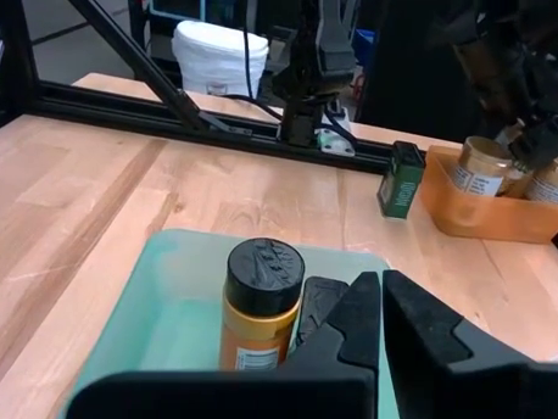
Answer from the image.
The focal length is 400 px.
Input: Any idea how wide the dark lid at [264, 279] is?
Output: 4.1 cm.
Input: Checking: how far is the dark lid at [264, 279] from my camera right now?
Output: 21.7 cm.
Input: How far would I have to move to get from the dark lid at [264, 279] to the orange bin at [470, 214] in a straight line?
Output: 33.1 cm.
